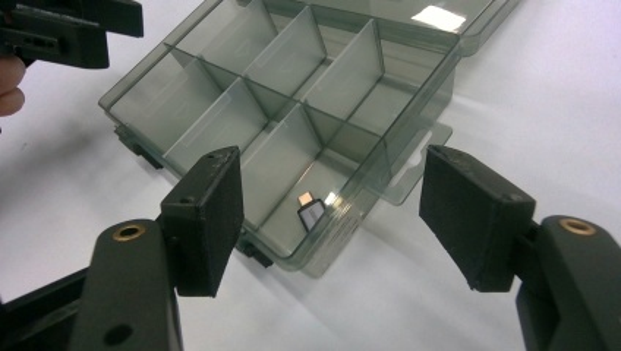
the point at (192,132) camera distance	17.6 cm.
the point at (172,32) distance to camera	23.8 cm.
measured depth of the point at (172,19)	34.1 cm.
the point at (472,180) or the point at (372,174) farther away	The point at (372,174).
